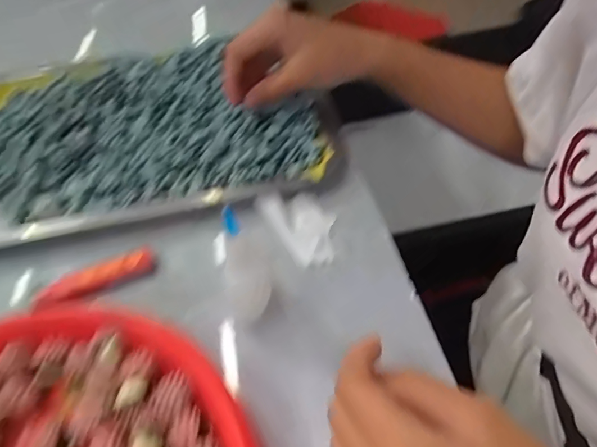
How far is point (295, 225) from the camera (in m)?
0.312
